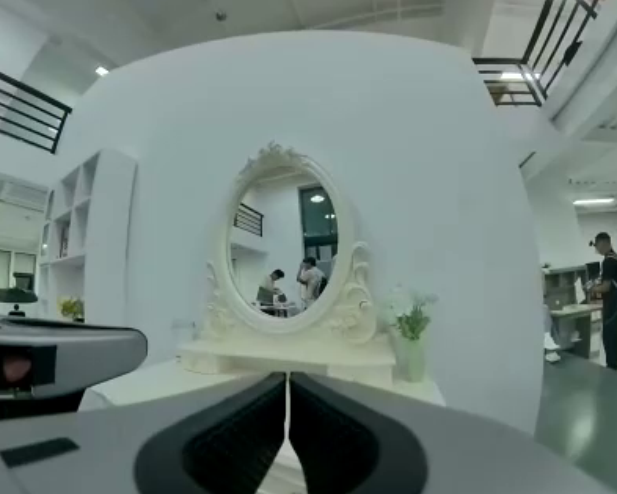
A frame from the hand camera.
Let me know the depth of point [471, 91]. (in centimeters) Close to 77.3 centimeters.
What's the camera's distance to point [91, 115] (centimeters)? It's roughly 167.0 centimeters from the lens.
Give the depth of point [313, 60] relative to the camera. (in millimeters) About 986 millimeters.
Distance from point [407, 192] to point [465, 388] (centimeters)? It comes to 67.0 centimeters.
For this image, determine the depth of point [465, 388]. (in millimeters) Depth: 620 millimeters.
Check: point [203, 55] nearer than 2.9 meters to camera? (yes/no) yes
